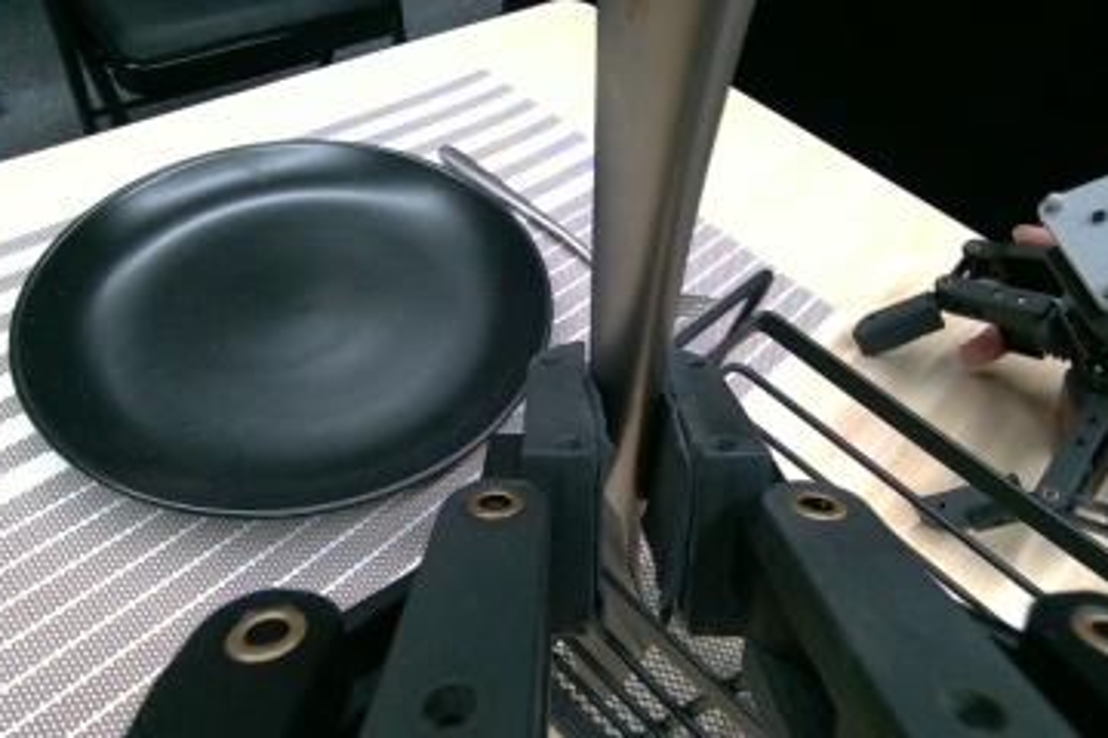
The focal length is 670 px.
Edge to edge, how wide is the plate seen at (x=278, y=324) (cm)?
Probably around 20 cm.
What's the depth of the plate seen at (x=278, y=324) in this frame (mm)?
The camera is 292 mm from the plate seen at (x=278, y=324).
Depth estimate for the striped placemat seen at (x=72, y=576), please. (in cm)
About 22 cm.
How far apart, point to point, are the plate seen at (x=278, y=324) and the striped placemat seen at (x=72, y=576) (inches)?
Approximately 5 in.
